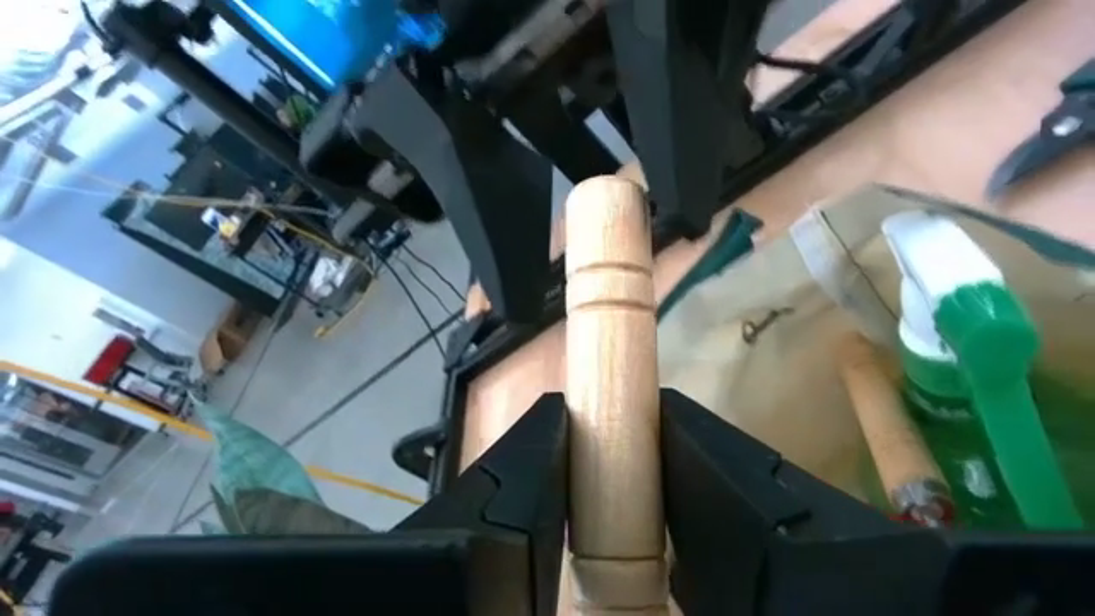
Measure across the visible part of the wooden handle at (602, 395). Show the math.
Physical size ≈ 1.6 cm
Edges: (566, 397), (657, 394)
Size in the image = √((657 - 566)² + (397 - 394)²) = 91 px
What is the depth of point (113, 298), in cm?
483.5
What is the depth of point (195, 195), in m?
4.04
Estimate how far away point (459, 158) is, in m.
0.14
